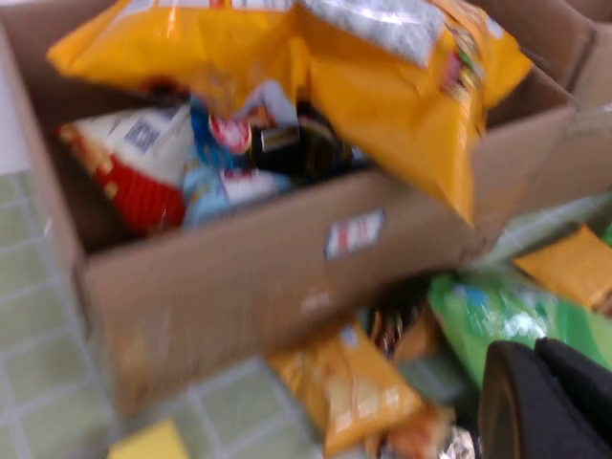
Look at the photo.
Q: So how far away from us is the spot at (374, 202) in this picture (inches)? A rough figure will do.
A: Approximately 12 inches.
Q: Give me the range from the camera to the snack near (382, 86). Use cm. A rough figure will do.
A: It's 28 centimeters away.
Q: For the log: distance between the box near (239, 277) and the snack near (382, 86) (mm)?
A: Straight line: 121 millimeters.
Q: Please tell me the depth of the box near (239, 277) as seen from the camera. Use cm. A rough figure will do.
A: It's 30 centimeters away.
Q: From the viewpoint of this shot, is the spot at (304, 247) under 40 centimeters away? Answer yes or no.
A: yes
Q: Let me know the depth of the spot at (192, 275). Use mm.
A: The depth is 277 millimeters.
